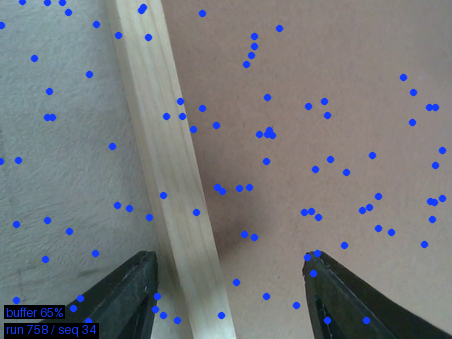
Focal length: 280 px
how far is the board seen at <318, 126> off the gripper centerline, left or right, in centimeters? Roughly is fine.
5 cm right
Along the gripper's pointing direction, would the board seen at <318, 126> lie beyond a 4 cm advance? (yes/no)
yes
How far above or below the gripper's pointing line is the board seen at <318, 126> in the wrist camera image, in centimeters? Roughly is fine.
3 cm up
